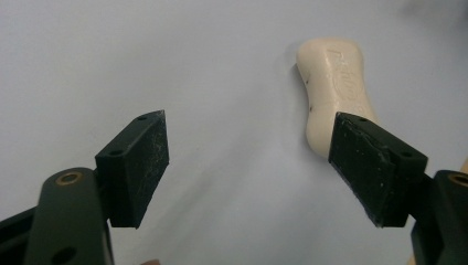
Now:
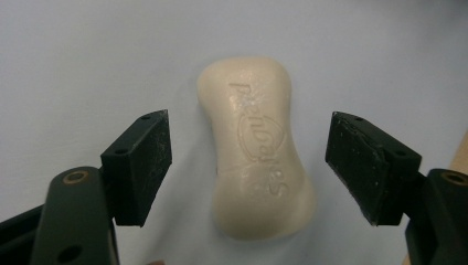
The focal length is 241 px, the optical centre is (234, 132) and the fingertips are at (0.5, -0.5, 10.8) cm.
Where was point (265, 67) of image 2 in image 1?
[350, 44]
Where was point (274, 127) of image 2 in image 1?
[357, 80]
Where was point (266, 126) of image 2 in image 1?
[352, 78]
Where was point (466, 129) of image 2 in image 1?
out of view
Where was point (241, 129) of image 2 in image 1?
[335, 78]
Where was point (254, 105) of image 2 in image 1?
[344, 65]
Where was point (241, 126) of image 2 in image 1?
[335, 76]
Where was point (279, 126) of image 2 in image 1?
[360, 80]
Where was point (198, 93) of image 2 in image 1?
[298, 57]
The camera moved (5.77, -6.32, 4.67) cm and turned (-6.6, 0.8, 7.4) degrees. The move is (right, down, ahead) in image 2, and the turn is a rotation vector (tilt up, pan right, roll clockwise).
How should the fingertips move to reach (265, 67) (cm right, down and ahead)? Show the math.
Match in image 1: (350, 44)
Lens distortion: small
Corrected for the turn = (350, 44) rotated by (6.6, -0.8, -7.4) degrees = (337, -3)
Parallax in x = 337 - 265 = 72 px
Pixels from centre = 337 - 234 = 103 px
Depth = (focal length * move right - pixels from centre * move ahead) / parallax = (241 * 5.77 - 103 * 4.67) / 72 = (1390.57 - 481.01) / 72 = 909.56 / 72 = 12.6 cm
Right of the camera = (x - centre x) * depth / focal length = (265 - 234) * 12.6 / 241 = 1.6 cm
Down from the camera = (y - centre y) * depth / focal length = (67 - 132) * 12.6 / 241 = -3.4 cm
From the fingertips = (right, down, depth) - fingertips = (1.6, -3.4, 12.6) - (0.5, -0.5, 10.8) = (1.1, -2.9, 1.8) cm
Between the fingers? no
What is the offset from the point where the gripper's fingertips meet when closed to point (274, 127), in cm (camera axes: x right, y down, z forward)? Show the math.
Match in image 1: (357, 80)
Lens distortion: small
Corrected for the turn = (357, 80) rotated by (6.6, -0.8, -7.4) degrees = (347, 35)
Parallax in y = 35 - 127 = -92 px
Pixels from centre = 35 - 132 = -97 px
Depth = (focal length * move down - pixels from centre * move ahead) / parallax = (241 * (-6.32) - (-97) * 4.67) / (-92) = (-1523.12 - (-452.99)) / (-92) = -1070.13 / (-92) = 11.6 cm
Right of the camera = (x - centre x) * depth / focal length = (274 - 234) * 11.6 / 241 = 1.9 cm
Down from the camera = (y - centre y) * depth / focal length = (127 - 132) * 11.6 / 241 = -0.2 cm
From the fingertips = (right, down, depth) - fingertips = (1.9, -0.2, 11.6) - (0.5, -0.5, 10.8) = (1.4, 0.3, 0.8) cm
Between the fingers? maybe
